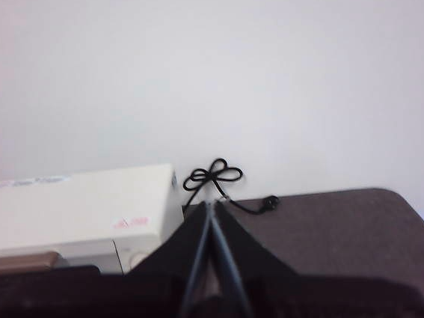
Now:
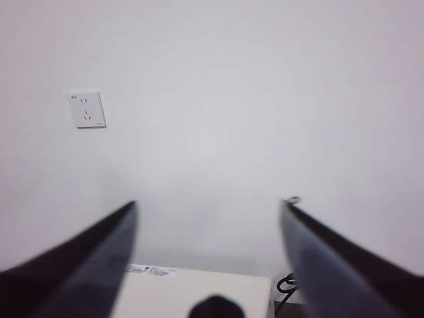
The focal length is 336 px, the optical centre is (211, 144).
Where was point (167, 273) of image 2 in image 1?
[61, 179]
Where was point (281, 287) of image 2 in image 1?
[187, 186]
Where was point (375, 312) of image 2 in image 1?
on the gripper
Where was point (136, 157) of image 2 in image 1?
[9, 69]
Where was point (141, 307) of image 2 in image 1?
[32, 210]
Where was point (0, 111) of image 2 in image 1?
out of view
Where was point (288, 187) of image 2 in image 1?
[183, 84]
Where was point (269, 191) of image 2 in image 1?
[165, 91]
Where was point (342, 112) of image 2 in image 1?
out of view
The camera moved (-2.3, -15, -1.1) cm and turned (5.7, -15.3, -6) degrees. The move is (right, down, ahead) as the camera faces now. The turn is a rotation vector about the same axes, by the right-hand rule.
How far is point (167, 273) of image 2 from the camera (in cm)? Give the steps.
In image 1: (61, 179)
Lens distortion: small
With the camera's turn undone = (61, 179) rotated by (-5.7, 15.3, 6) degrees = (154, 199)
Parallax in y = 199 - 273 = -74 px
Pixels from centre = 199 - 144 = 55 px
Depth = (focal length * move down - pixels from centre * move ahead) / parallax = (336 * (-15) - 55 * (-1.1)) / (-74) = (-5040 - (-60.5)) / (-74) = -4979.5 / (-74) = 67.3 cm
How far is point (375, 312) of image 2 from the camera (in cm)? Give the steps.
In image 1: it moves with the camera, so can't triangulate
Depth by eye ≈ 7.3 cm
